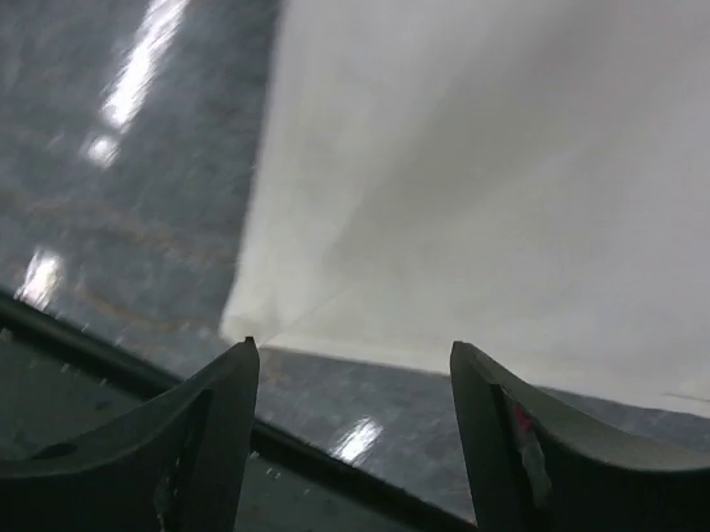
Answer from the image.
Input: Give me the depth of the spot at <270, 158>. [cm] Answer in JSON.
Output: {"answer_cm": 19.8}
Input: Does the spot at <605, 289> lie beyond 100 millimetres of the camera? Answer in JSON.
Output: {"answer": true}
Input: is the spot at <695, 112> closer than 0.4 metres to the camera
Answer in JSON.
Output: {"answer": true}
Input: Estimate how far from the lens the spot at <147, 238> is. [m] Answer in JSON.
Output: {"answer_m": 0.213}
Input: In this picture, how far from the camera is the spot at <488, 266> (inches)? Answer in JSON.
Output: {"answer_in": 8.7}
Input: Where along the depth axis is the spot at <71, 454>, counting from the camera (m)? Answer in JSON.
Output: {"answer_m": 0.071}
